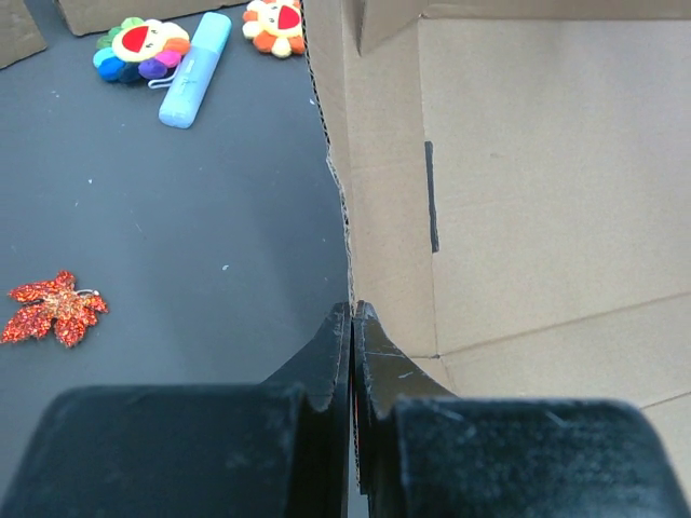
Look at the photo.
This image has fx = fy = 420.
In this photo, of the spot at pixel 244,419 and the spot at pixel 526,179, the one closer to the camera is the spot at pixel 244,419.
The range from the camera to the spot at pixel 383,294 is 21.1 cm.
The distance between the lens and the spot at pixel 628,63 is 23.6 cm.
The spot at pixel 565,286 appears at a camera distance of 24.2 cm.
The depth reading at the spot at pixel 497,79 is 21.6 cm.
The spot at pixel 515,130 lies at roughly 22.2 cm from the camera.
